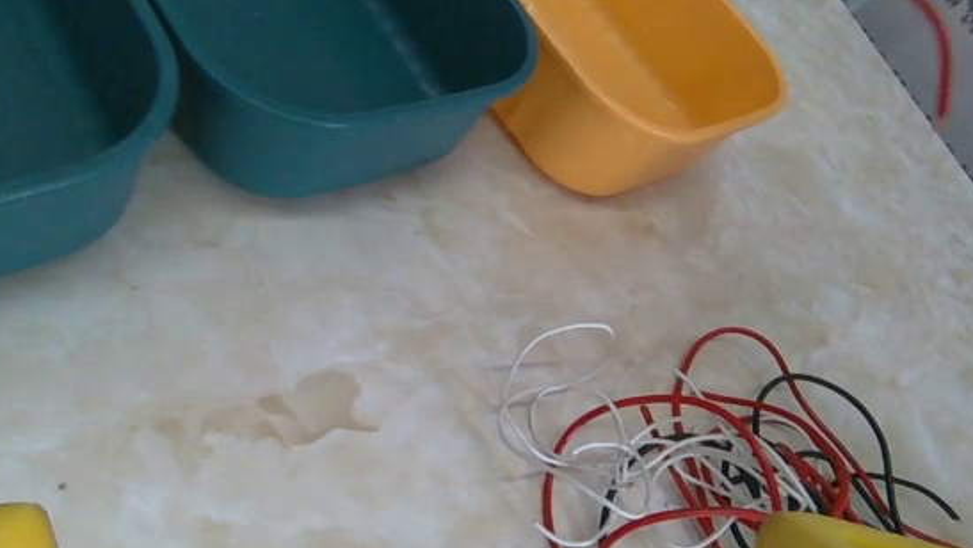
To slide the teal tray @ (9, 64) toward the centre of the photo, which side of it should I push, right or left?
left

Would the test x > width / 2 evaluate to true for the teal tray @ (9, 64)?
no

